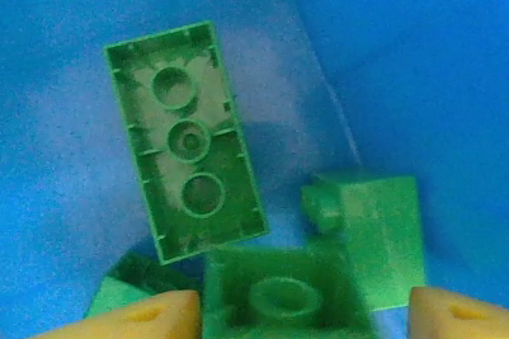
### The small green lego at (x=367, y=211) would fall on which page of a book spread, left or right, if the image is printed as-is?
Right.

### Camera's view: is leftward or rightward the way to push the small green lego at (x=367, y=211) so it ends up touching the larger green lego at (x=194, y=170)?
Leftward.

